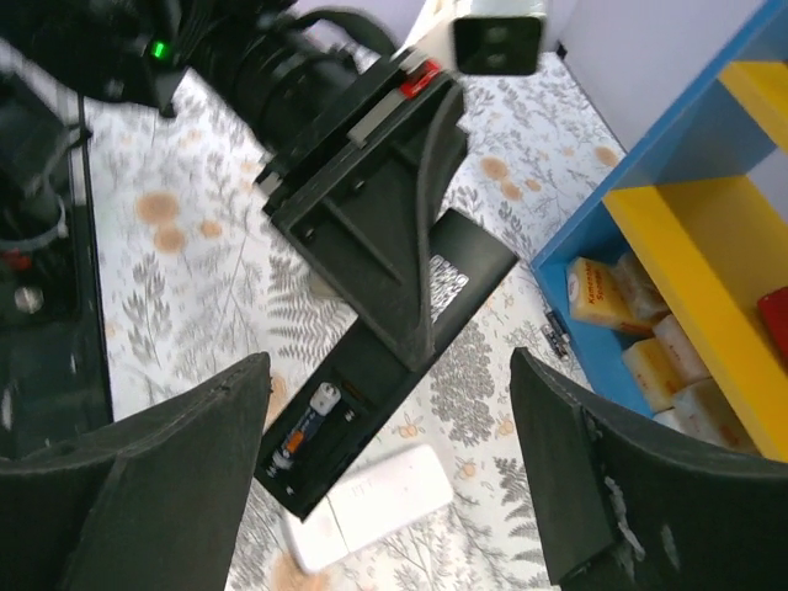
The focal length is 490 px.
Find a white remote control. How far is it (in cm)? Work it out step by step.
Location: (384, 498)
Edge pixels: (290, 546), (441, 467)
Apparent size = sqrt((441 - 290)^2 + (546 - 467)^2) = 170 px
Physical size ≈ 13.3 cm
Distance from the camera = focal length * physical size / apparent size = 490 * 13.3 / 170 = 38.3 cm
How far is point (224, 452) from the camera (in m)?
0.11
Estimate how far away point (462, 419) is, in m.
0.45
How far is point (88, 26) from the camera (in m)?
0.21
